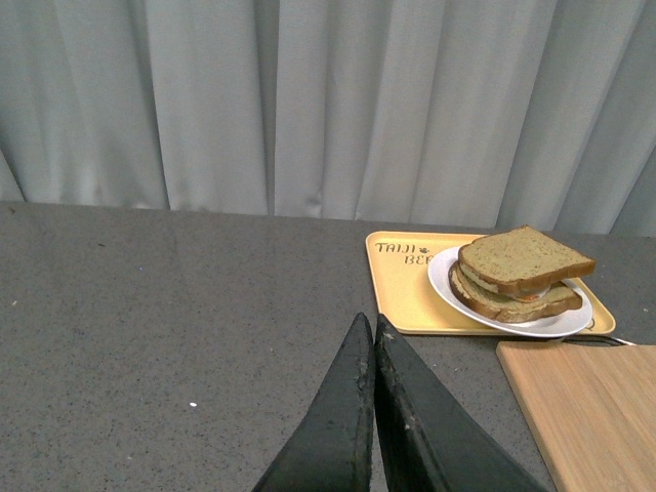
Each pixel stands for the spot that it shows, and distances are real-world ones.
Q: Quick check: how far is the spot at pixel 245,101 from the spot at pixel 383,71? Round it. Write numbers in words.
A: twenty-one centimetres
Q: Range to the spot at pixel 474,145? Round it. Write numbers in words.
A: sixty-five centimetres
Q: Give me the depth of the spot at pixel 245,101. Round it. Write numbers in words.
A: sixty-two centimetres
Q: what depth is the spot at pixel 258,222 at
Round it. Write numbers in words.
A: seventy-one centimetres
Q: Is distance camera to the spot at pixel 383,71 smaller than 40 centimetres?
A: nope
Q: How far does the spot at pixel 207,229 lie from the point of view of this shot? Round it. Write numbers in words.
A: sixty-eight centimetres
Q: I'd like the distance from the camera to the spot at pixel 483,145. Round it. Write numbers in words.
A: sixty-five centimetres
